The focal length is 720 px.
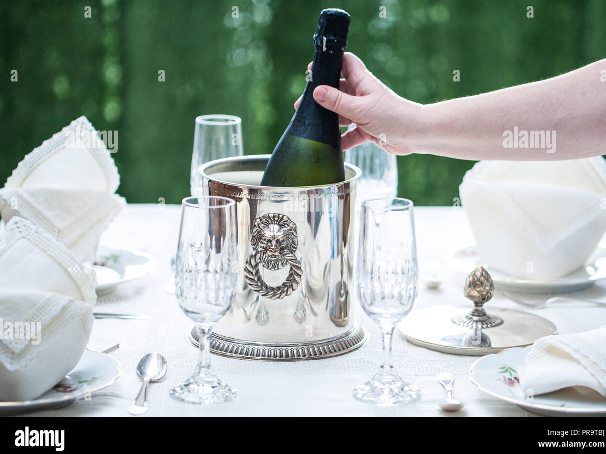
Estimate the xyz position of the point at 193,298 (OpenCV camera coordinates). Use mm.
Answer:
(-131, 86, 864)

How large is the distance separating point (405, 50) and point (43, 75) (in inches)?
67.7

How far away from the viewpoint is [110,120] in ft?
11.4

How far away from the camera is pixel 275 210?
3.25 ft

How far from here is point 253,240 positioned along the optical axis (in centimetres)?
100

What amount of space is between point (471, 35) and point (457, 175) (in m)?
0.68

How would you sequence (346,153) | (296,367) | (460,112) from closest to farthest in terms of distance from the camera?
(296,367), (460,112), (346,153)

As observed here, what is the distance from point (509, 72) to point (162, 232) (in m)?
2.32

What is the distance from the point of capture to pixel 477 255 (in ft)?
4.79

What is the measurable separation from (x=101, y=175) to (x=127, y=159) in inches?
89.0

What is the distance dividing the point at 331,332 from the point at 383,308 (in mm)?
183

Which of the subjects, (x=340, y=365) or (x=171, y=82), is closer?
(x=340, y=365)

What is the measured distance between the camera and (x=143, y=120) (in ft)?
11.4

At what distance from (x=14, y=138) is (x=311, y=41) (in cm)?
149

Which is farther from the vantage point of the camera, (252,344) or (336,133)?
(336,133)

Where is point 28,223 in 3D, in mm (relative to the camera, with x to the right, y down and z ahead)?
(-344, -5, 903)

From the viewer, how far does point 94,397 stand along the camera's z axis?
2.89 feet

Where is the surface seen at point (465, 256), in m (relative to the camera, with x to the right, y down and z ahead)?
(0.34, 0.06, 1.48)

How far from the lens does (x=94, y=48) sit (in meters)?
3.37

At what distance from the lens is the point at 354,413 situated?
846mm

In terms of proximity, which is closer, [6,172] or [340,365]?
[340,365]

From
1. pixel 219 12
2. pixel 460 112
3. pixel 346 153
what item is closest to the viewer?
pixel 460 112
